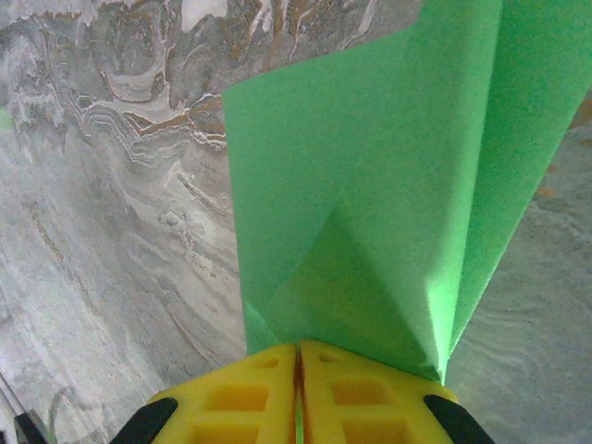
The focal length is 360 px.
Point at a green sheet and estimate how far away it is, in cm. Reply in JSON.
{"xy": [391, 156], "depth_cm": 6.8}
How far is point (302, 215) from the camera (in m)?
0.086
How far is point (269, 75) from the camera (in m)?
0.086
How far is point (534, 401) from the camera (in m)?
0.061
